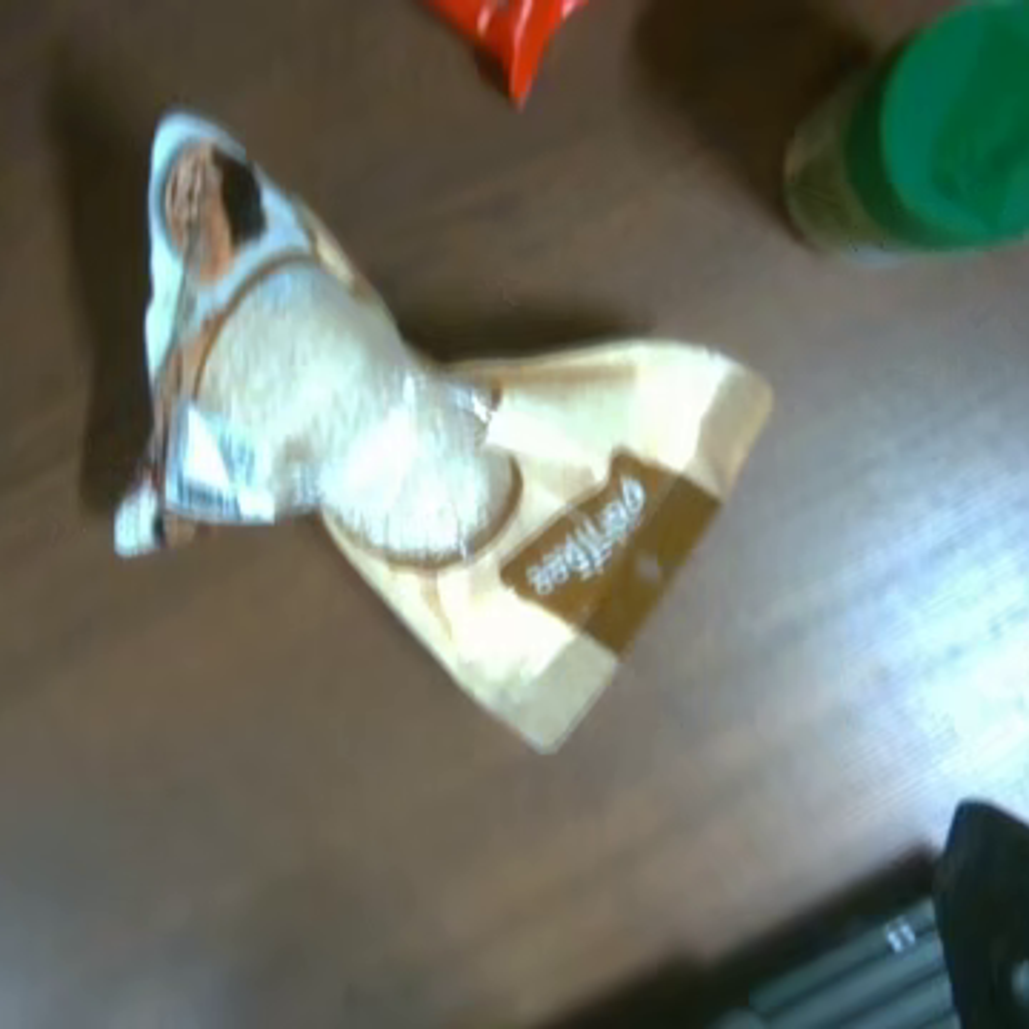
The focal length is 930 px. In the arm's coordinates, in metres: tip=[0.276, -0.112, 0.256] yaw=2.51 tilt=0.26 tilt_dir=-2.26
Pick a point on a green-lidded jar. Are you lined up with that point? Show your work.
Green-lidded jar: at (947, 155)
Going straight down, the gripper lands at: (459, 503)
Gap right in the image ≈ 0.136 m
Gap up in the image ≈ 0.106 m
Image right, in the arm's axes = (cos(yaw), sin(yaw)) = (cos(2.51), sin(2.51)) = (-0.807, 0.590)
Image up, in the arm's axes = (-sin(yaw), cos(yaw)) = (-0.590, -0.807)
Move = gap right × image right + gap up × image up = 0.136 × (-0.807, 0.590) + 0.106 × (-0.590, -0.807) = (-0.172, -0.005) m
Goal = tip + move = (0.276, -0.112) + (-0.172, -0.005) = (0.104, -0.117) m
Length of the move = √((-0.172)² + (-0.005)²) = 0.172 m
Lined up (within 0.02 m)? 0.172 ≥ 0.02, so no
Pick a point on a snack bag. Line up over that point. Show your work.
Snack bag: at (515, 484)
Going straight down, the gripper lands at: (459, 503)
Gap right in the image ≈ 0.019 m
Gap up in the image ≈ 0.008 m
Image right, in the arm's axes = (cos(yaw), sin(yaw)) = (cos(2.51), sin(2.51)) = (-0.807, 0.590)
Image up, in the arm's axes = (-sin(yaw), cos(yaw)) = (-0.590, -0.807)
Move = gap right × image right + gap up × image up = 0.019 × (-0.807, 0.590) + 0.008 × (-0.590, -0.807) = (-0.020, 0.005) m
Goal = tip + move = (0.276, -0.112) + (-0.020, 0.005) = (0.256, -0.107) m
Length of the move = √((-0.020)² + 0.005²) = 0.021 m
Lined up before the move (within 0.02 m)? 0.021 ≥ 0.02, so no
